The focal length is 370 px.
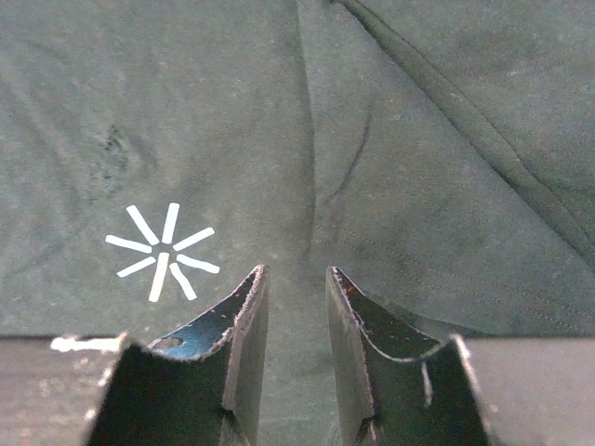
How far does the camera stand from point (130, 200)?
0.17 m

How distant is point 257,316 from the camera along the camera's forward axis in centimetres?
10.4

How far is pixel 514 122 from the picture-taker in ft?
0.50

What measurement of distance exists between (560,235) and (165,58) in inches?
7.54

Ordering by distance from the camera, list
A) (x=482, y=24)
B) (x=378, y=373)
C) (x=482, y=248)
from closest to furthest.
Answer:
(x=378, y=373), (x=482, y=24), (x=482, y=248)

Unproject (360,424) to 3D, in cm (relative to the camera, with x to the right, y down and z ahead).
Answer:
(1.1, 3.7, 6.8)

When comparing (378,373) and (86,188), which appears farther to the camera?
(86,188)

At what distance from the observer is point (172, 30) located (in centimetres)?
14.8

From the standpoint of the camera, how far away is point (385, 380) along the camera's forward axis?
5.0 centimetres

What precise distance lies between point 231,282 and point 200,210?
0.129 ft

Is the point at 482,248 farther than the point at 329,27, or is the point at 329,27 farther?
the point at 482,248

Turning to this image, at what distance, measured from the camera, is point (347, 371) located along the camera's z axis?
8.5 centimetres

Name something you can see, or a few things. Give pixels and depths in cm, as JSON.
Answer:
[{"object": "light-blue asterisk", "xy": [160, 251], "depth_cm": 17.8}]

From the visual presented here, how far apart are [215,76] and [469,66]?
0.344ft

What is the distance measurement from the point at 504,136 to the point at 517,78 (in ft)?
0.08

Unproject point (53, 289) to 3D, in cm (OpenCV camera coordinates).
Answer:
(-12.9, 3.3, 18.8)

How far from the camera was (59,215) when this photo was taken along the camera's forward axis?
17.4 centimetres

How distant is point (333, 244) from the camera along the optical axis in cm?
17.3
